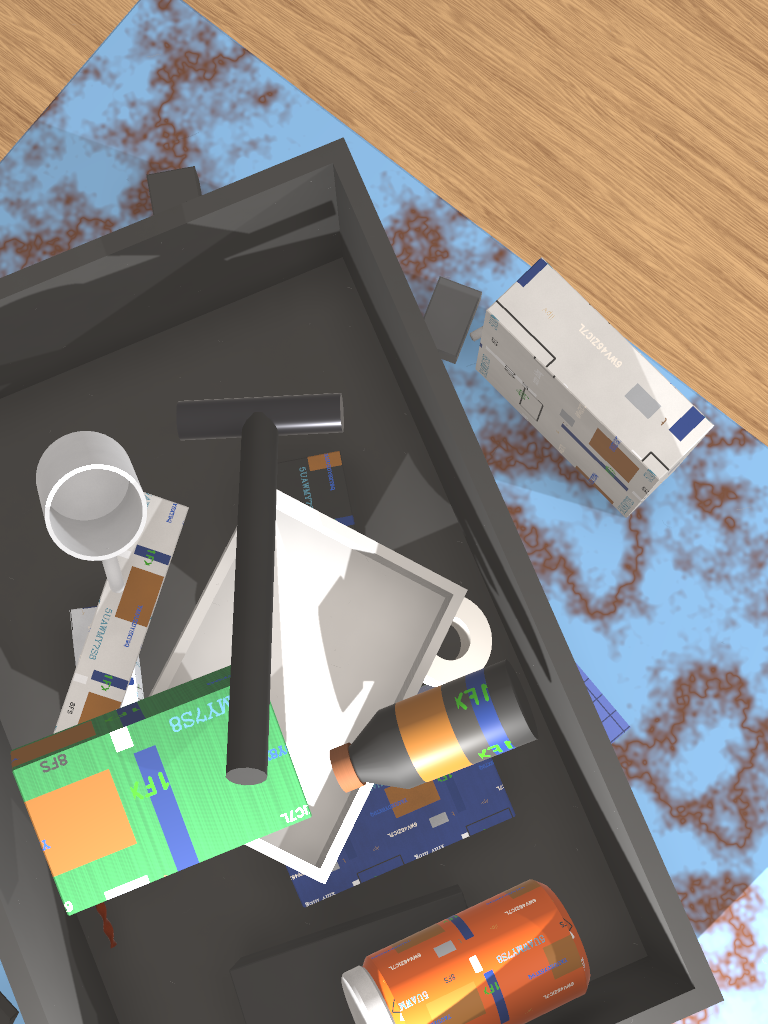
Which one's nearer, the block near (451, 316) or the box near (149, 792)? box
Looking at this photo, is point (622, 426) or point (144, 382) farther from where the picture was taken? point (144, 382)
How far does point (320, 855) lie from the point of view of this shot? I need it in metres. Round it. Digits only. 1.2
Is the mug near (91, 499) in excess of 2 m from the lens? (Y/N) N
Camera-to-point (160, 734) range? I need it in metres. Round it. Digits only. 1.1
